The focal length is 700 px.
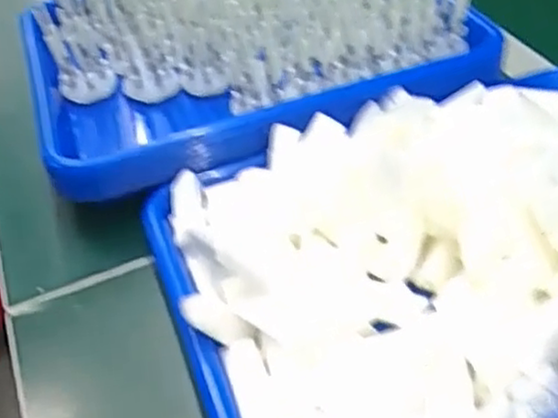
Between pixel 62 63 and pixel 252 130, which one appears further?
pixel 62 63

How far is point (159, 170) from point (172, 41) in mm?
137

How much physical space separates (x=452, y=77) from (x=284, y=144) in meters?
0.139

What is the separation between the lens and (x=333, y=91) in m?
0.468

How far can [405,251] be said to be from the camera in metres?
0.375

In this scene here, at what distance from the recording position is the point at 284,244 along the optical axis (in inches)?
15.31

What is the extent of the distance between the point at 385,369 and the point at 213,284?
0.340 feet

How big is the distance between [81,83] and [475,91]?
0.919 ft

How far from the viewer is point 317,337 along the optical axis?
342 millimetres

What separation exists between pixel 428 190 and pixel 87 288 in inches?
8.21

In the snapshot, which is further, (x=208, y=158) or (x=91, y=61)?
(x=91, y=61)

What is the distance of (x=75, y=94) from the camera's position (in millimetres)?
522

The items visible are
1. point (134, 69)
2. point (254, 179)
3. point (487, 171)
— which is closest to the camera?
point (487, 171)

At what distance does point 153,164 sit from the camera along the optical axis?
1.456 feet

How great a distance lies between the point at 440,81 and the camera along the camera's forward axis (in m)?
0.473

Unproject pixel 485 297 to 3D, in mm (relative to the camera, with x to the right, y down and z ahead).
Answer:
(99, 43, 333)

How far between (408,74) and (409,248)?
150mm

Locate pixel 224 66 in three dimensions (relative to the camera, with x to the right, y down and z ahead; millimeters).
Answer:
(-40, -106, 521)

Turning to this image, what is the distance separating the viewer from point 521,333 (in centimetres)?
32.3

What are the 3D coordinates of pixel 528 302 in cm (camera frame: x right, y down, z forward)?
(11.8, 4.4, 32.5)

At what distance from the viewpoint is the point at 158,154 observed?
441 millimetres

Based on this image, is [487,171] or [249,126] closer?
[487,171]

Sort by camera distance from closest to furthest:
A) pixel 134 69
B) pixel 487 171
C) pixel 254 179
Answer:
pixel 487 171 → pixel 254 179 → pixel 134 69
